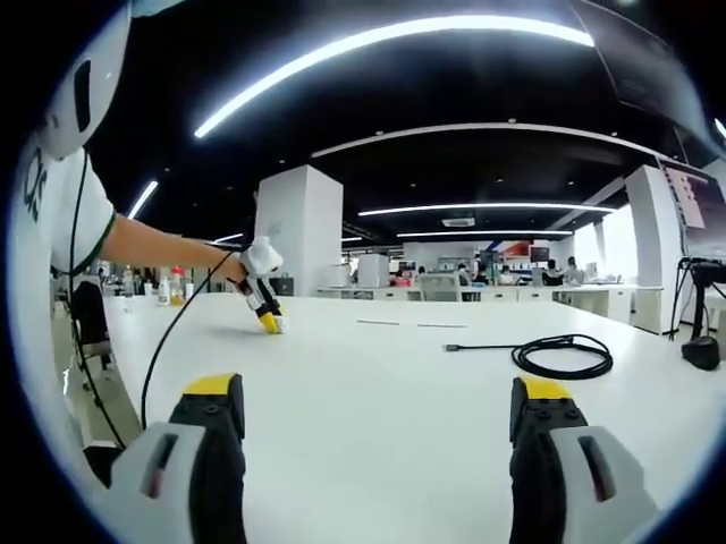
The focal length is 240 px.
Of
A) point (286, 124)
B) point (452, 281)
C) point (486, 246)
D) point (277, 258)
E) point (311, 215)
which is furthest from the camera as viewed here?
point (486, 246)

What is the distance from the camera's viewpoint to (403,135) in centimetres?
261.6

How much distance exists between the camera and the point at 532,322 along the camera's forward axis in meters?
0.529

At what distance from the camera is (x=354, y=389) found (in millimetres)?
241

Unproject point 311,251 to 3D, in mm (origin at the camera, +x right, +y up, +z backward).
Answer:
(-940, 361, -3335)

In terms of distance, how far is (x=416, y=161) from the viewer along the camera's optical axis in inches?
134.31

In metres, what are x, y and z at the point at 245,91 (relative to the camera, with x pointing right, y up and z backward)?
(-1.238, 1.744, -1.483)

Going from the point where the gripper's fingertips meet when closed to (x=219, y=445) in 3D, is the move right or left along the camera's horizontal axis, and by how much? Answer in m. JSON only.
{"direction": "left", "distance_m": 0.064}

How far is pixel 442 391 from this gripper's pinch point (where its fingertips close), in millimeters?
133

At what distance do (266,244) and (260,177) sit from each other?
393.8 centimetres

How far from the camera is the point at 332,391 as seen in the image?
23.4 cm

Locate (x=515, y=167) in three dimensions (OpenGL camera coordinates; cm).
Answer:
(227.1, 179.2, -315.9)

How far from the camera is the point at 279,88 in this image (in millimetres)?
1762

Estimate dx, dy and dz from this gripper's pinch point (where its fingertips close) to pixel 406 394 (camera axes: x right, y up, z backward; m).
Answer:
(0.019, -0.068, -0.098)

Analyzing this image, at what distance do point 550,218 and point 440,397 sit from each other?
662.5 centimetres

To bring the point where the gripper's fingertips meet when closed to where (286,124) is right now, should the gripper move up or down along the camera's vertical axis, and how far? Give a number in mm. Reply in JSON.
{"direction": "up", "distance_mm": 1933}

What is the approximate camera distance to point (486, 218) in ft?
17.539

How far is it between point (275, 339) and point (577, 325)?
0.693 m

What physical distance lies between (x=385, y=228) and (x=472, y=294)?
3767mm

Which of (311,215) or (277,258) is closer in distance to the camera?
(277,258)

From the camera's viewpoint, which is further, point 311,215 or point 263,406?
point 311,215

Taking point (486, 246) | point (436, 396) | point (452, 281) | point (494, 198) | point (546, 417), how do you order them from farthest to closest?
point (486, 246)
point (494, 198)
point (452, 281)
point (436, 396)
point (546, 417)

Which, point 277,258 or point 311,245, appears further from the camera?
point 311,245

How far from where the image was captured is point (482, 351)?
1.152 ft

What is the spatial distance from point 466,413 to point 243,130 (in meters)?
3.435

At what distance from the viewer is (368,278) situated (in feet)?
9.420

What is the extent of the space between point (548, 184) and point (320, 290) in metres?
4.475
